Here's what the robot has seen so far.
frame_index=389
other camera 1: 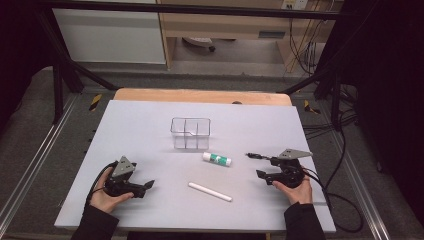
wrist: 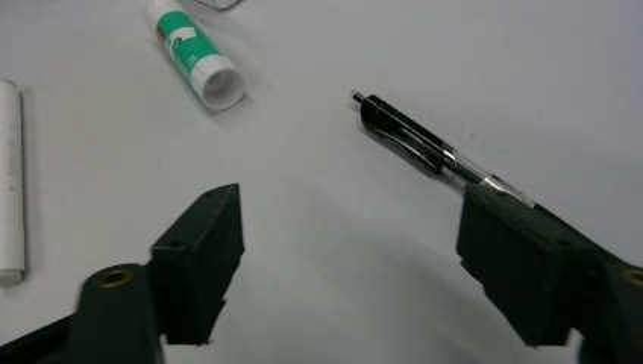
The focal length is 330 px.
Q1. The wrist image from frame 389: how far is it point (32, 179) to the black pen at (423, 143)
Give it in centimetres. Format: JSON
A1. {"answer_cm": 20.2}

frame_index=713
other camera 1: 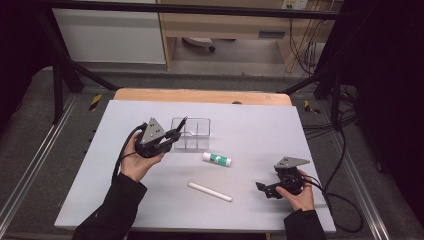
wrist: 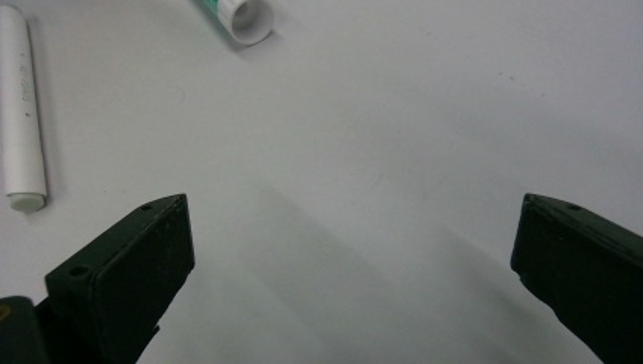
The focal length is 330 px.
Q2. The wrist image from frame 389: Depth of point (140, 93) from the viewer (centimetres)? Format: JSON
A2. {"answer_cm": 20.2}

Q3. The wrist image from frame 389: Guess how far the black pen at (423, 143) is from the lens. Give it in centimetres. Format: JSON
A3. {"answer_cm": 14.7}

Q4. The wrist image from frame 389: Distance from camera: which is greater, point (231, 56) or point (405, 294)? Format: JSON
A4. {"answer": "point (231, 56)"}

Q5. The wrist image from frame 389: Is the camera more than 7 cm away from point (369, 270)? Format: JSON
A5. {"answer": true}

